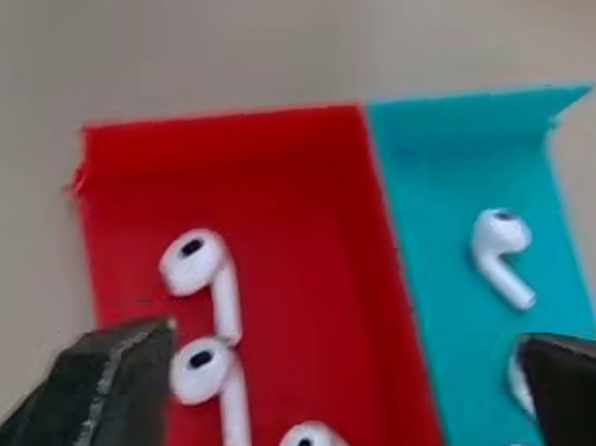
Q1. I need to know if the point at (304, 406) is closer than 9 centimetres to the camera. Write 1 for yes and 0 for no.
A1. 0

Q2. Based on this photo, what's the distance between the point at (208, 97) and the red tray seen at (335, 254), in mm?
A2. approximately 58 millimetres

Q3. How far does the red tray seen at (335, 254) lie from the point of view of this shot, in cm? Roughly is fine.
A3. approximately 21 centimetres

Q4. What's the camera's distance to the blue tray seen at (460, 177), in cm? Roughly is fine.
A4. approximately 23 centimetres

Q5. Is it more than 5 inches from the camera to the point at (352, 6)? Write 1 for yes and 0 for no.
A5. 1

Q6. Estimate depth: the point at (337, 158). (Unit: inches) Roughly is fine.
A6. approximately 8 inches

